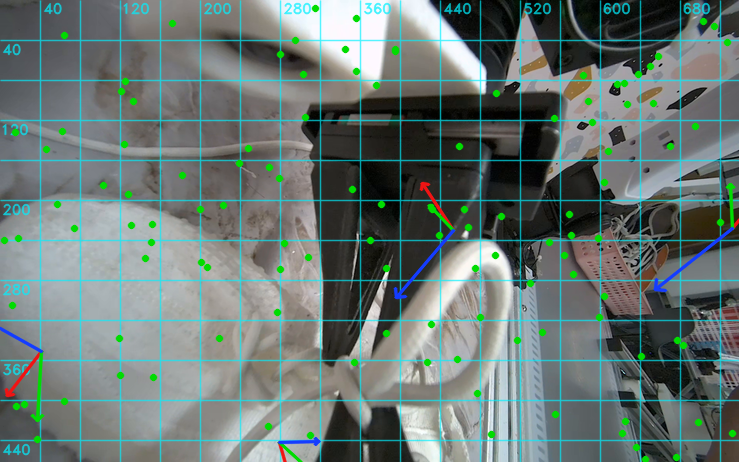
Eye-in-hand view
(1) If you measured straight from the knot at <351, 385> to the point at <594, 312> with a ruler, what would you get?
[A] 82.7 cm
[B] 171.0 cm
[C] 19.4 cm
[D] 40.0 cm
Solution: [A]
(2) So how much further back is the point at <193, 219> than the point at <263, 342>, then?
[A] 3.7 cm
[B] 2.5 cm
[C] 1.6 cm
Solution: [A]
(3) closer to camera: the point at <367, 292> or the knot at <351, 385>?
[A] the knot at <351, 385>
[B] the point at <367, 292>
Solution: [A]
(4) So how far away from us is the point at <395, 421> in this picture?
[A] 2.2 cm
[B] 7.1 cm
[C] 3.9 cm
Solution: [B]
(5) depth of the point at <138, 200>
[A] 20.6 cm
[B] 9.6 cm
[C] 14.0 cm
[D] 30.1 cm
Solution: [C]
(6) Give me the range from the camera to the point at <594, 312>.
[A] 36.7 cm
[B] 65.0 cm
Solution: [B]
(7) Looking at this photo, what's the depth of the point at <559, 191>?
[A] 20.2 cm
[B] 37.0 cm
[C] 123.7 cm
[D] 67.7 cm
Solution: [B]
